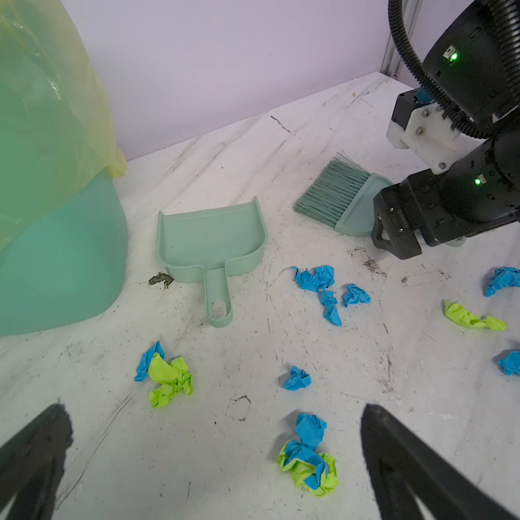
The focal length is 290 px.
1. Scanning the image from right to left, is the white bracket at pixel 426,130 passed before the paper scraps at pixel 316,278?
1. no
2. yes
2
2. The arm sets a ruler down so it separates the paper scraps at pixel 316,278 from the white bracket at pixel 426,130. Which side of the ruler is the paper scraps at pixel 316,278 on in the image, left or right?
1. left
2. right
1
